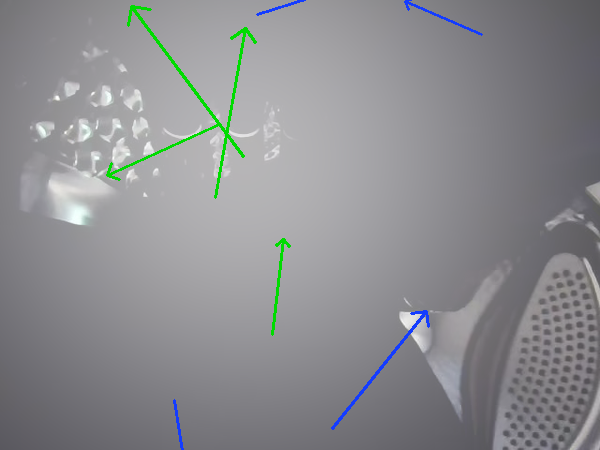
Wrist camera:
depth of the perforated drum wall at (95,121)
Around 7.3 centimetres

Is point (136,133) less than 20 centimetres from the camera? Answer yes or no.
Yes

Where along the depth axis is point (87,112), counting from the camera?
Around 7.2 centimetres

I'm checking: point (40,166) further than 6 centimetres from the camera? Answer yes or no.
Yes

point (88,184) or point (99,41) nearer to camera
Point (99,41)

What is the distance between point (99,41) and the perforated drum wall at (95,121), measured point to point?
Around 2.0 centimetres

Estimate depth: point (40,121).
Around 7.3 centimetres

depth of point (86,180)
Around 8.7 centimetres

